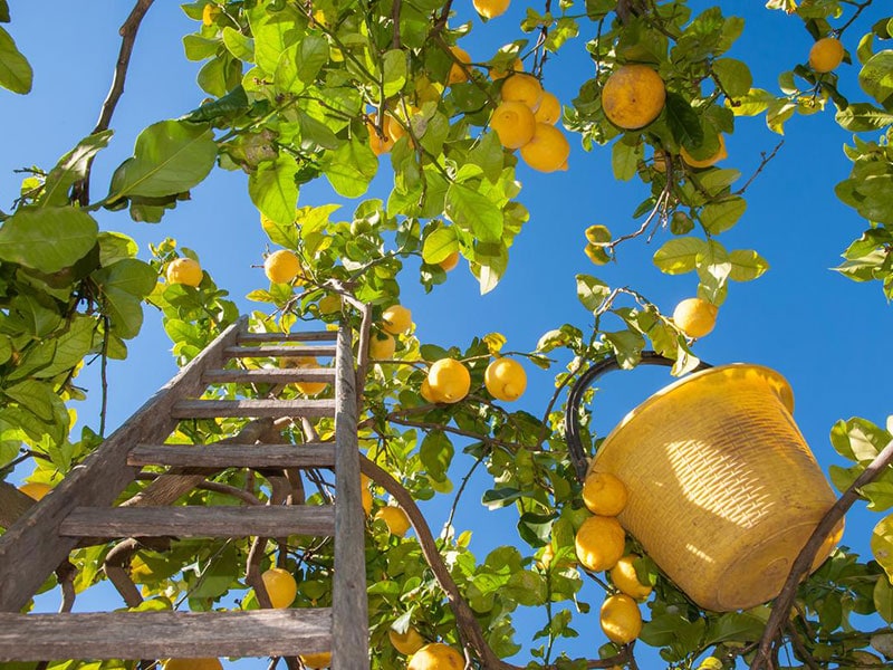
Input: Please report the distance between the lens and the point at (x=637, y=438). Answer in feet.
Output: 4.8 feet
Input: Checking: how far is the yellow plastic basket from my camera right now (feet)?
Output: 4.5 feet
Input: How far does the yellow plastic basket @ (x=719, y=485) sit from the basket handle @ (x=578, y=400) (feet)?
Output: 0.9 feet
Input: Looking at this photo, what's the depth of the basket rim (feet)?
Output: 4.7 feet
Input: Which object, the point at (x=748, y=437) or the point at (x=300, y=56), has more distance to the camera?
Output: The point at (x=748, y=437)
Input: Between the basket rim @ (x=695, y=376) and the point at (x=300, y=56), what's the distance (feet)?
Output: 2.2 feet
